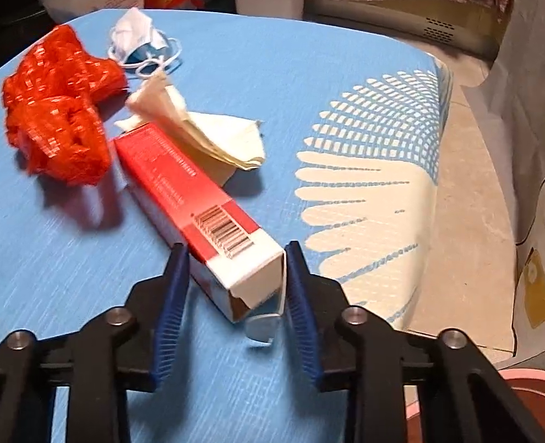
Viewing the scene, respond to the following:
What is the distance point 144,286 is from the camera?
93mm

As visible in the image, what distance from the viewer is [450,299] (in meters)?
0.466

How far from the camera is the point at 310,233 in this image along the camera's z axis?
161 millimetres

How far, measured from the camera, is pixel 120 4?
506 millimetres

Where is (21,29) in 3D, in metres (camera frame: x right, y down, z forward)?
(-0.412, -0.304, 0.374)

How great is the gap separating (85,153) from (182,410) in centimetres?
11.9

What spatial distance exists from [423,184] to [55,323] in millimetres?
203

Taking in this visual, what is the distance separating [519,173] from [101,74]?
2.311ft

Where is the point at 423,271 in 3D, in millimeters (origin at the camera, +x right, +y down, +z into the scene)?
(74, 26, 154)

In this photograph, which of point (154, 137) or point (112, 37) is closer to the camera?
point (154, 137)

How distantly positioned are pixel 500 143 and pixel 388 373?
0.776 metres

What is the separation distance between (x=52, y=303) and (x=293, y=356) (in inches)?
4.54

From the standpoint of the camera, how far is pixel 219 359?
12.8 cm

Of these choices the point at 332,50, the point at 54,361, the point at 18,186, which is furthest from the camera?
the point at 332,50

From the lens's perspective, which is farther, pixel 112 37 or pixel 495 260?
pixel 495 260

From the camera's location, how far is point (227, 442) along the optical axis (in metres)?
0.108

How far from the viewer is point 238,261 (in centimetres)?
11.4

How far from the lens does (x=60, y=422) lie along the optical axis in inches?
4.13

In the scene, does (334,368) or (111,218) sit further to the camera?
(111,218)

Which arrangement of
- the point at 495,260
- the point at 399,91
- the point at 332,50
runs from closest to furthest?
the point at 399,91, the point at 332,50, the point at 495,260

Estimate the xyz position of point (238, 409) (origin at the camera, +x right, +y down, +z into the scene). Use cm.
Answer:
(-1.1, 7.3, 11.6)

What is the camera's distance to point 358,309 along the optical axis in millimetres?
86

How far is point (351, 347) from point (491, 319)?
0.506 meters
